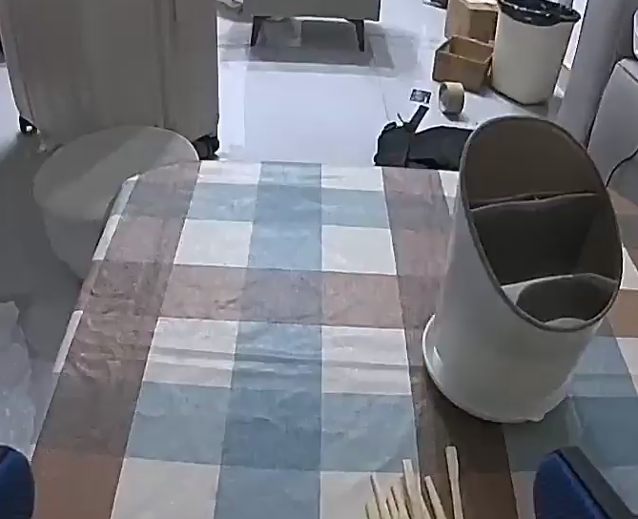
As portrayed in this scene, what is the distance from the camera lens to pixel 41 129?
3.880 ft

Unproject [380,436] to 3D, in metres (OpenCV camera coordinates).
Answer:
(0.041, 0.116, 0.375)

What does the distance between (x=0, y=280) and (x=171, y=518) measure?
0.78 metres

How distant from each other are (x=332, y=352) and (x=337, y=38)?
1.66 m

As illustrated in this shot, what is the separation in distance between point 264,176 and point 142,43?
1.735 feet

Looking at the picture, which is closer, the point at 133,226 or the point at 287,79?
the point at 133,226

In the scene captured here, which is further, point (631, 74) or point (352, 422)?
point (631, 74)

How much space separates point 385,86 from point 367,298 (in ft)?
4.16

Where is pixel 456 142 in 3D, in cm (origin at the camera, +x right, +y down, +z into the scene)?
(29.6, -25.2, 122.6)

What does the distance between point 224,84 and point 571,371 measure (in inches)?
55.01

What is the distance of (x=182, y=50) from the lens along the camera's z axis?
1.02 m

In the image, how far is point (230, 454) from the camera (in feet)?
1.17

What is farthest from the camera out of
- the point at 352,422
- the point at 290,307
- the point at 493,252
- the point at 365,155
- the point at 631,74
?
the point at 365,155

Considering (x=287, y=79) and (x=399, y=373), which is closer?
(x=399, y=373)

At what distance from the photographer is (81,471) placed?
334 mm

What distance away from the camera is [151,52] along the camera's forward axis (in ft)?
3.20

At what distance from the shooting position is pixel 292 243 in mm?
517

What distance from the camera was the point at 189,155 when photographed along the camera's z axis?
0.93m

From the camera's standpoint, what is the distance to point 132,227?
0.52m

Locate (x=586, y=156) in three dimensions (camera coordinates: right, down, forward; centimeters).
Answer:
(17.6, -6.8, 35.5)

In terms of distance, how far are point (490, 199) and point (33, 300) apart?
807 mm

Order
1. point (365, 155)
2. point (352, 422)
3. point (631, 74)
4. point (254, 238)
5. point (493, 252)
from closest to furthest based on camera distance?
point (493, 252)
point (352, 422)
point (254, 238)
point (631, 74)
point (365, 155)

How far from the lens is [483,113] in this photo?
5.000ft
